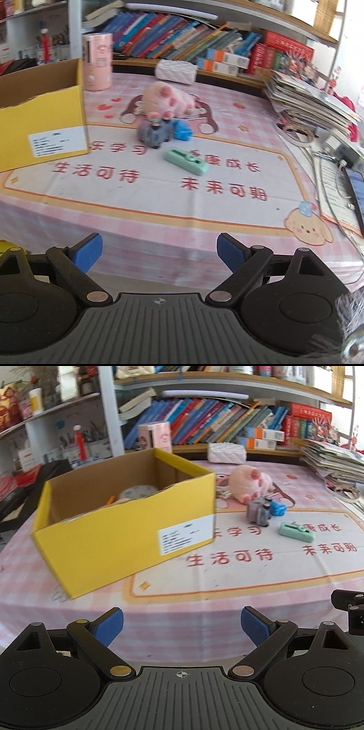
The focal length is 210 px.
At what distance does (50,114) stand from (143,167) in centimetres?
15.7

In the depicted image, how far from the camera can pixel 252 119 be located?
50.1 centimetres

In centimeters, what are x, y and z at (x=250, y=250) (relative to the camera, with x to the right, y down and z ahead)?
(3.5, 3.3, 9.6)

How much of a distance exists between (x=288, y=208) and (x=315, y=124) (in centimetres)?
36.1

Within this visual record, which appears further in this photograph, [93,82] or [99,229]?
[93,82]

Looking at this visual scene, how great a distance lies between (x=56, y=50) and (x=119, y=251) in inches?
37.44

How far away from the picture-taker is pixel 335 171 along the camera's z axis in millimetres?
385

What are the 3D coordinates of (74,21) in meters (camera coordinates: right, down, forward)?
(-0.344, -0.558, 0.482)

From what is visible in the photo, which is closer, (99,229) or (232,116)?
(99,229)

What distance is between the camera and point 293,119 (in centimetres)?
50.0

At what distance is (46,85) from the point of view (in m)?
0.355

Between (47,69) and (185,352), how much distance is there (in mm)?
501

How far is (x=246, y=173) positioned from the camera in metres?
0.336

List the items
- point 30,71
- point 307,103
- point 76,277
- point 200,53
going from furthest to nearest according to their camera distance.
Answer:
1. point 200,53
2. point 307,103
3. point 30,71
4. point 76,277

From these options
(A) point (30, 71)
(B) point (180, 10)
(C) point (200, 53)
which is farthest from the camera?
(C) point (200, 53)

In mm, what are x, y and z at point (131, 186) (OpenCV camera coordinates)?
(-67, 6, 276)

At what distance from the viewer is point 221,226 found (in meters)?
0.255

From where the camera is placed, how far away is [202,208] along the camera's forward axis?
26.9 centimetres

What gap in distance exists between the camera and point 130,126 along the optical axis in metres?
0.382

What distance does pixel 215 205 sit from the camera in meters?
0.276

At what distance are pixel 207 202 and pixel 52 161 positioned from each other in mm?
245

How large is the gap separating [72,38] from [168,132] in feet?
1.887

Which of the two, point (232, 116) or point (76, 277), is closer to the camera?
point (76, 277)
